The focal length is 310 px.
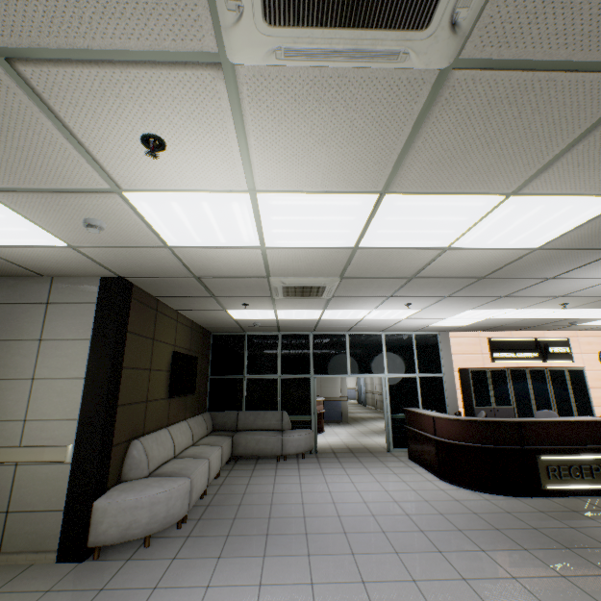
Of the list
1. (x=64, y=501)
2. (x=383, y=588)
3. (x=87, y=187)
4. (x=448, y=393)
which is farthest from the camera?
(x=448, y=393)

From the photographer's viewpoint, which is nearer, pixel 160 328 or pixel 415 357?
pixel 160 328

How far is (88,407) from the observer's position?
12.3ft

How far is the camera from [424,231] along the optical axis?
2.97m

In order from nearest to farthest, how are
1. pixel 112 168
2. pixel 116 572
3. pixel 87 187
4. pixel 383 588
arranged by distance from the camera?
pixel 112 168 < pixel 87 187 < pixel 383 588 < pixel 116 572

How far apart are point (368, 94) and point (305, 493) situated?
5.79 m

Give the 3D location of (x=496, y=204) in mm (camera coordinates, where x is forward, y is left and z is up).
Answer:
(2531, -1601, 785)

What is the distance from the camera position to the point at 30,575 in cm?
311

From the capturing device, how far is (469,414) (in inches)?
331

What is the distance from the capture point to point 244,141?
1853 mm

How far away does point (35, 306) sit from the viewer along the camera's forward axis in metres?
4.04

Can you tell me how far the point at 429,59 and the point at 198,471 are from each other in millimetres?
5430

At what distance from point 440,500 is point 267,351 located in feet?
17.8

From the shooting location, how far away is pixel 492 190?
2348 millimetres

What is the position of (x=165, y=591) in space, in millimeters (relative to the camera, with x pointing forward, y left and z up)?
(2859, 1263, -2730)

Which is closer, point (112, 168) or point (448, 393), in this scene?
point (112, 168)

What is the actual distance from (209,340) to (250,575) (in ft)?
20.6

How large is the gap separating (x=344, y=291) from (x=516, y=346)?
286 inches

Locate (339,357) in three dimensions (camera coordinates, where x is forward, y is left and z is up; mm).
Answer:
(9010, -1149, -1663)

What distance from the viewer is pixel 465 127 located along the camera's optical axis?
5.75 feet

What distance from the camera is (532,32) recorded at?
1.28m

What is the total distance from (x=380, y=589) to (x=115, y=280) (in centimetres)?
459

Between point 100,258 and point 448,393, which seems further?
point 448,393
